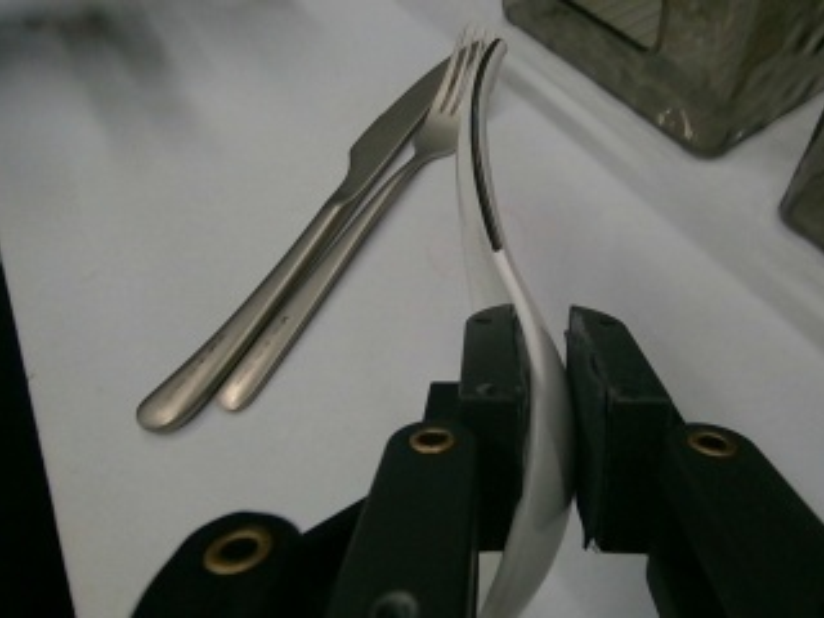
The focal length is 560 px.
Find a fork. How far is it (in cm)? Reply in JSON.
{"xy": [436, 135], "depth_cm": 24.8}
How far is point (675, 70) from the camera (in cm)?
21.2
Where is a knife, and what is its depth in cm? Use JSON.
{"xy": [181, 392], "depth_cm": 19.5}
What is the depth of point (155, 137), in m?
0.275
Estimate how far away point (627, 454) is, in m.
0.074
